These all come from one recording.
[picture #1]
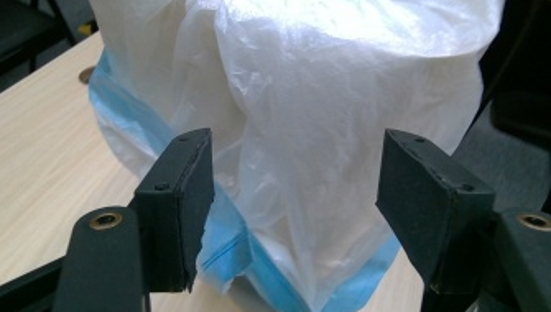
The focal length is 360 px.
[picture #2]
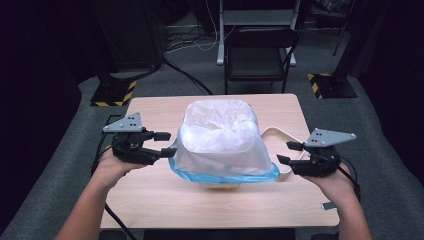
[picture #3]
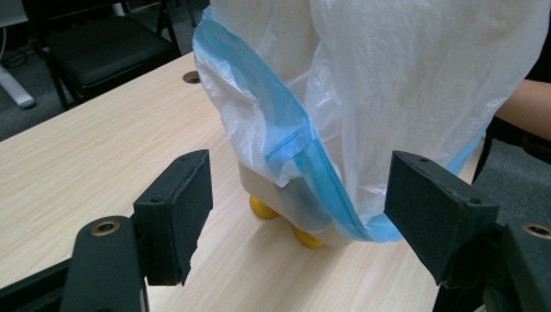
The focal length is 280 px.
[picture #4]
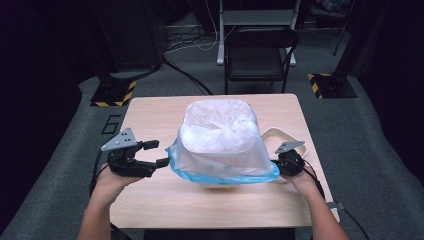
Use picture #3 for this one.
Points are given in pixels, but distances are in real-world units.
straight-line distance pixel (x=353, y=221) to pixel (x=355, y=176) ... 24 mm.
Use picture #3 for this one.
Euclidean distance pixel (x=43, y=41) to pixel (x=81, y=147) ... 641 mm.
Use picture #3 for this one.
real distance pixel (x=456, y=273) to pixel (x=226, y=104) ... 141 mm.
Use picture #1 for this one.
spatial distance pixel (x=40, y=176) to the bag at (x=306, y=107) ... 412 mm.
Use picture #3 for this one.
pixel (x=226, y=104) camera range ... 173 mm.
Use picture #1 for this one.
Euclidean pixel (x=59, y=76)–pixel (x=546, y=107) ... 683 mm.
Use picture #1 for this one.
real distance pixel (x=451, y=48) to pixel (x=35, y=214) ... 424 mm.
